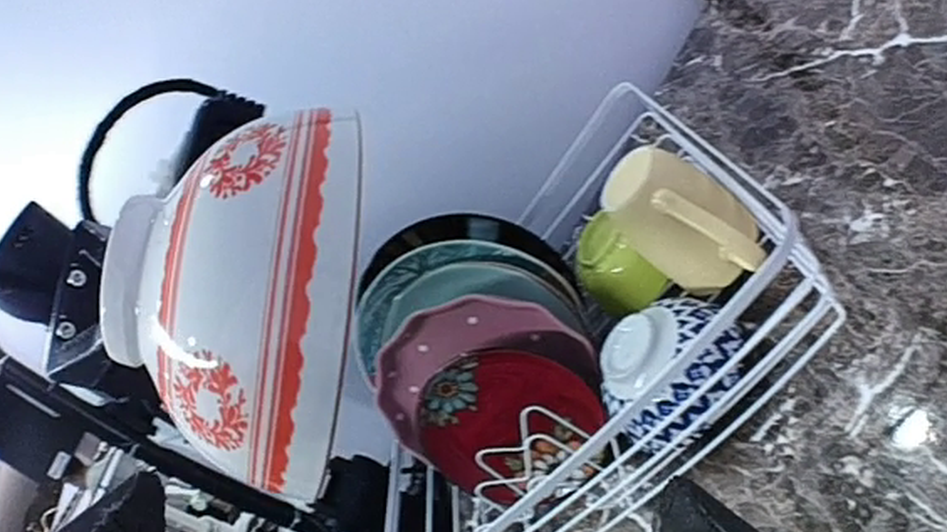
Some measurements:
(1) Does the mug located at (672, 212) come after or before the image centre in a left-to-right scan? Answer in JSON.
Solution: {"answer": "after"}
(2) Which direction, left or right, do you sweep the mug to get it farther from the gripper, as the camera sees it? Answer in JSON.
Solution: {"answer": "right"}
